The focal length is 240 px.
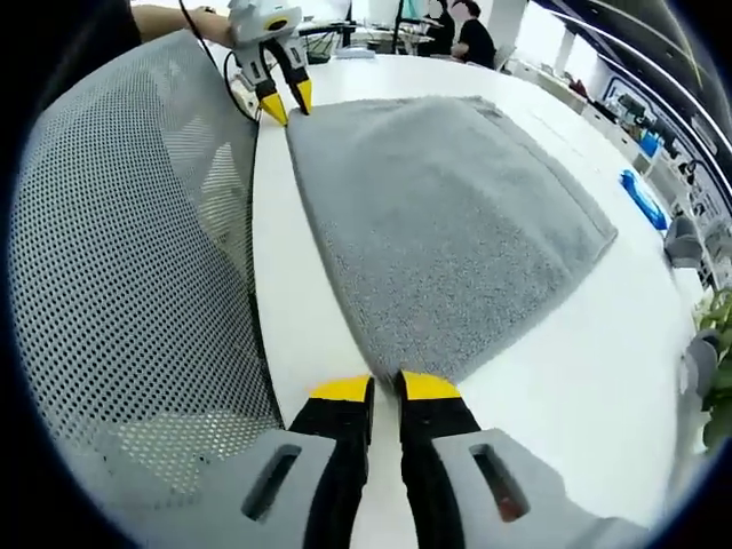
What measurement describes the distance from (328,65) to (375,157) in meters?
0.483

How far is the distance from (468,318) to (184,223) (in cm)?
19.5

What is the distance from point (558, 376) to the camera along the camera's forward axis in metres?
0.124

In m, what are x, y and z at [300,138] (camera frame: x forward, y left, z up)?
(0.237, 0.088, 0.144)

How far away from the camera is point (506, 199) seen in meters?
0.204

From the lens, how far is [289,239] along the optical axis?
0.166 meters

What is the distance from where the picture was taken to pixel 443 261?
16.3cm

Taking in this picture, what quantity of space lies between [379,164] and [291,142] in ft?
0.358

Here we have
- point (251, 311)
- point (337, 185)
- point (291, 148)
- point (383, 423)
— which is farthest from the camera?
point (291, 148)

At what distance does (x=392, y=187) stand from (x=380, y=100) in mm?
216

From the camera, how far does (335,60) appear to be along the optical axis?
494 mm

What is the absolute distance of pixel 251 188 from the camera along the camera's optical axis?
20.0 cm

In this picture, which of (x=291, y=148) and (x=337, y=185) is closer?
(x=337, y=185)

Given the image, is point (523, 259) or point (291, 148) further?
point (291, 148)

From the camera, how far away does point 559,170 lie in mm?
265

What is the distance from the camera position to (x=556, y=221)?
0.663ft

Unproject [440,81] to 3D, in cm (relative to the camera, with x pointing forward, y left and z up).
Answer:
(41.5, -14.0, 41.6)

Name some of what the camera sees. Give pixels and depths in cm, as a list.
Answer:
- towel (446, 217): 18.4 cm
